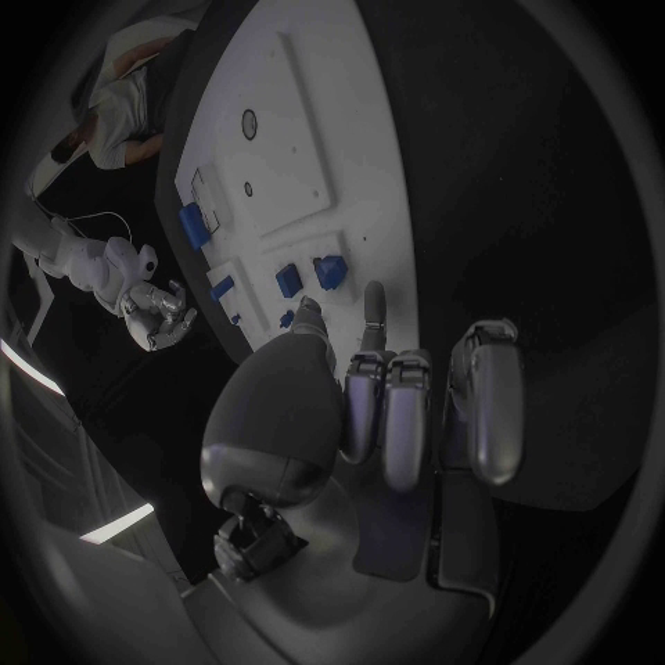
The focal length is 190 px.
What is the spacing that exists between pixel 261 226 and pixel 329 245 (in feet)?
0.272

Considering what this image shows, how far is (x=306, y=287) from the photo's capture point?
180mm

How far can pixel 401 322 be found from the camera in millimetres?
150

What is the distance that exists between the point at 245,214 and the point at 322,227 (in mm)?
108

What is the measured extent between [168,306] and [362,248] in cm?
33.0

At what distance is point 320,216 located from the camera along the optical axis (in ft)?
0.452

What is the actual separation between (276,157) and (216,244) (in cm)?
21.1

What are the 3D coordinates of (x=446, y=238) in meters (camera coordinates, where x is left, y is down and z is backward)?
(-0.070, -0.048, -0.101)

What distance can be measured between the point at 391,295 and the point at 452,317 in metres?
0.050

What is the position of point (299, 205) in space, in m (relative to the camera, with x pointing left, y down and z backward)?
(0.028, -0.079, -0.132)

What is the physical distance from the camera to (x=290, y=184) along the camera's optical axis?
12.5 cm

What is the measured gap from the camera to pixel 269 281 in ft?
0.749

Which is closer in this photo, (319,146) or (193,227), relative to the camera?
(319,146)

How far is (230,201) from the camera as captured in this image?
0.610 ft

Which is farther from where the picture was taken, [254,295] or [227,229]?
[254,295]

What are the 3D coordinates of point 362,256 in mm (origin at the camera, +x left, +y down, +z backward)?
(-20, -46, -138)

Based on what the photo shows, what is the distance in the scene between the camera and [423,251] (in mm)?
114

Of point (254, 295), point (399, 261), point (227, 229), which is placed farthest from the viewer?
point (254, 295)

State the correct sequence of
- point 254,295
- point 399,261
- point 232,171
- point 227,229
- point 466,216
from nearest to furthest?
point 466,216, point 399,261, point 232,171, point 227,229, point 254,295

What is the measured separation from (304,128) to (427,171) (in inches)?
3.21

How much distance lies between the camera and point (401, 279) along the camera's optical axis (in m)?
0.129

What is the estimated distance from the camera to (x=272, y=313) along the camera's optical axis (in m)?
0.270

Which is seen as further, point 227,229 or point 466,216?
point 227,229
